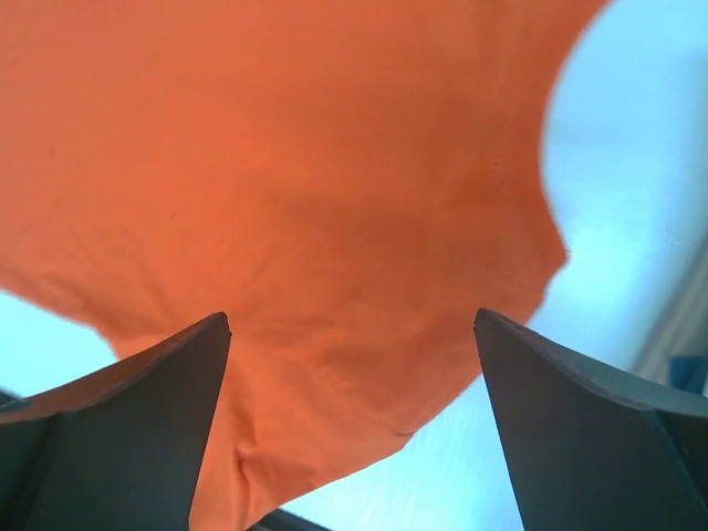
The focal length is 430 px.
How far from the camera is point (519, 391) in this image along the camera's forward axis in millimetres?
112

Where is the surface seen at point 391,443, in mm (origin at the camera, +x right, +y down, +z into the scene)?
(22, 105, 264)

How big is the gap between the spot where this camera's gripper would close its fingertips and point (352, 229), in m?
0.110

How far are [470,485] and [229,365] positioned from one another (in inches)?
6.57

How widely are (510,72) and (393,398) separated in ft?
0.628

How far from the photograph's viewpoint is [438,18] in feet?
0.732

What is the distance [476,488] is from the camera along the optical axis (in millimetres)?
254

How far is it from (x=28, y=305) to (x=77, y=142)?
0.433ft

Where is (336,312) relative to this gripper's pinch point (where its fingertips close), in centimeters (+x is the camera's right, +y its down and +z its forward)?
(-1.0, 0.7, 11.1)

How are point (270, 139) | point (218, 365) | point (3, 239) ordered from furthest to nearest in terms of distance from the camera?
point (3, 239) > point (270, 139) > point (218, 365)

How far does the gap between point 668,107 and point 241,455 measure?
31.6 cm

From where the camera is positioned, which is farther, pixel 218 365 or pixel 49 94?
pixel 49 94

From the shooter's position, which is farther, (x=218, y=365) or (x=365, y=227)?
(x=365, y=227)

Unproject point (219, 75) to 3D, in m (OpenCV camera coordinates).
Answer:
(-0.082, -0.118, 0.258)

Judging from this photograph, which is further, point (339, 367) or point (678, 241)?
point (339, 367)

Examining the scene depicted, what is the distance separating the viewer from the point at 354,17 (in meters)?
0.234

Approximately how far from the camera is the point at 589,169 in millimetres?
217

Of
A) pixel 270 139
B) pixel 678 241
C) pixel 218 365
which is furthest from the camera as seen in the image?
pixel 270 139

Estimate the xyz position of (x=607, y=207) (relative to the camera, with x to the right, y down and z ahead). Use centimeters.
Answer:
(12.8, -3.3, 21.7)

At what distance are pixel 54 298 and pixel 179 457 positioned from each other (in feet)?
0.896

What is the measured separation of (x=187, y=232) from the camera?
279 millimetres

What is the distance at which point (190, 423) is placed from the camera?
11.5 centimetres

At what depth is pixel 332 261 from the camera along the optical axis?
10.11 inches

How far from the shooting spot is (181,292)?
0.285 m

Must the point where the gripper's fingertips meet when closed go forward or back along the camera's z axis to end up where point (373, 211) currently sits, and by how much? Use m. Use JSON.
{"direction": "forward", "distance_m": 0.097}

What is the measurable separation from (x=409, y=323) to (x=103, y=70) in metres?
0.255

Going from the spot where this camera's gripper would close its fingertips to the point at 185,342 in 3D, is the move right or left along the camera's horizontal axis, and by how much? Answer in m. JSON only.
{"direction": "left", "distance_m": 0.043}
